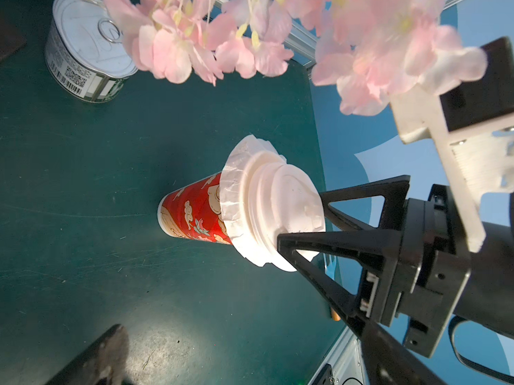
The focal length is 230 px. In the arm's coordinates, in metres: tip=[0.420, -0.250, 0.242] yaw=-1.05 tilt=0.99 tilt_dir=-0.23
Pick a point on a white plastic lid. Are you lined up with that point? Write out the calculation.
White plastic lid: pixel (271, 200)
Where the gripper would land, going straight down: (94, 268)
Offset right in the image ≈ 0.068 m
Offset up in the image ≈ 0.056 m
Image right, in the arm's axes = (cos(yaw), sin(yaw)) = (cos(-1.05), sin(-1.05)) = (0.498, -0.867)
Image up, in the arm's axes = (-sin(yaw), cos(yaw)) = (0.867, 0.498)
Move = offset right · image right + offset up · image up = 0.068 · (0.498, -0.867) + 0.056 · (0.867, 0.498) = (0.082, -0.031) m
Target = tip + move = (0.420, -0.250) + (0.082, -0.031) = (0.502, -0.281) m
Length of the move = √(0.082² + (-0.031)²) = 0.088 m
Lined up (within 0.02 m)? 0.088 ≥ 0.02, so no
